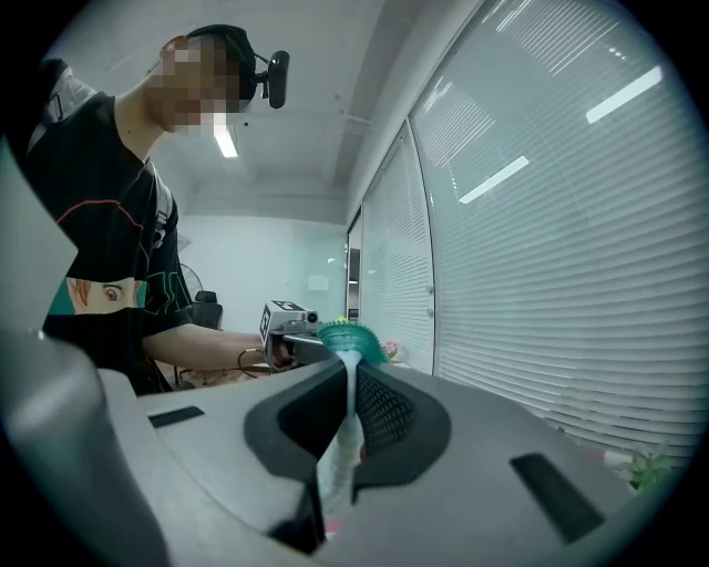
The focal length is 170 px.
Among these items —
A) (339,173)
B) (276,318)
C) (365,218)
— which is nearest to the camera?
(276,318)

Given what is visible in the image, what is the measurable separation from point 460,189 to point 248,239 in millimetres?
2839

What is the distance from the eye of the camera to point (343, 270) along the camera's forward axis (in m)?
2.67

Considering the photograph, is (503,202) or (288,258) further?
(288,258)

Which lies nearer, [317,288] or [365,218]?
[365,218]

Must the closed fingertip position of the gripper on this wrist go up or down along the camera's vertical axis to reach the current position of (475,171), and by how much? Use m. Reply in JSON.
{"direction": "up", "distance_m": 0.444}

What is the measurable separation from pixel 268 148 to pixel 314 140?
736 mm

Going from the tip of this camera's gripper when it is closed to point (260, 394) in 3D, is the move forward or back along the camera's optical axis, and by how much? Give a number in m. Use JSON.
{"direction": "back", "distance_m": 0.044}

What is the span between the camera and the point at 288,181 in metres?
2.74

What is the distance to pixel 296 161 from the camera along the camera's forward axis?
92.72 inches

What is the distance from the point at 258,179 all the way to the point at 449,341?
3607 millimetres

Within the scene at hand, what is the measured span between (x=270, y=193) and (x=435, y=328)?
3222 millimetres

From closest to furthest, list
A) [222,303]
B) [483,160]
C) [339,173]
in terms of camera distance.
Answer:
[483,160]
[222,303]
[339,173]

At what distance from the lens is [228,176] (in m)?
2.40

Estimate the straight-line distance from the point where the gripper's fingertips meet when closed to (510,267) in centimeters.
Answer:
51.1

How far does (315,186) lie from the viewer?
2.87 m

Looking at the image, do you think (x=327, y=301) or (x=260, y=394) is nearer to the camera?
(x=260, y=394)

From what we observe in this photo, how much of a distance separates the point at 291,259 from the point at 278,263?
8.67 inches

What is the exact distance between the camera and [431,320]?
64.9cm

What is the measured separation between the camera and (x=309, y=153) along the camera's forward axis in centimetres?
222.8

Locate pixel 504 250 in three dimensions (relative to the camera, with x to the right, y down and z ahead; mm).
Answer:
(425, -86, 381)

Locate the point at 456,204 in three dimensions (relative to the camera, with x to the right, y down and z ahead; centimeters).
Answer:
(39.6, -29.9, 56.2)

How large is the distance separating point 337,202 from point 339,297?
5.775 feet

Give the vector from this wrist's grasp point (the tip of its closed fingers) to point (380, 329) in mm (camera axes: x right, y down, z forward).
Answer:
(190, 299, 1071)

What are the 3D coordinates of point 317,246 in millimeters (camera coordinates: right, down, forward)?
(-604, -551, 2611)

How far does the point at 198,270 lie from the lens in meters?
2.13

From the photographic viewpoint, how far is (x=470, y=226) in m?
0.51
